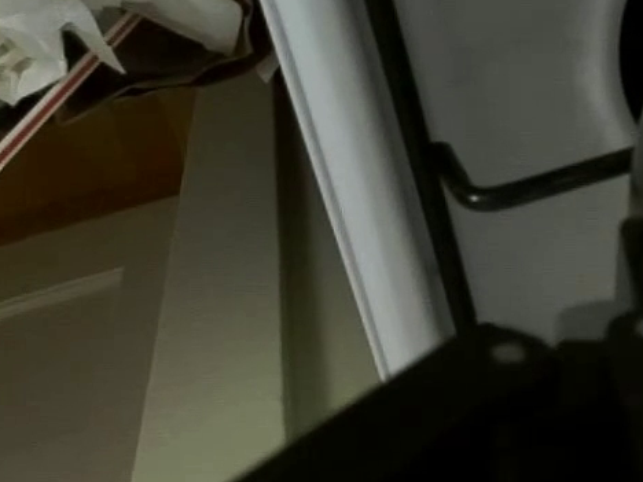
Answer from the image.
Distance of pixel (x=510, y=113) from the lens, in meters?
About 0.269m

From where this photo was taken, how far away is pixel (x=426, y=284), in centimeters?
About 27.6cm

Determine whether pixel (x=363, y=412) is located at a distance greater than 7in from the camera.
No

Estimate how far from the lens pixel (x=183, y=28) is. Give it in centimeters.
About 52.5cm

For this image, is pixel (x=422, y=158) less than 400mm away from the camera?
Yes

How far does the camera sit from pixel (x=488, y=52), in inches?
About 10.2in

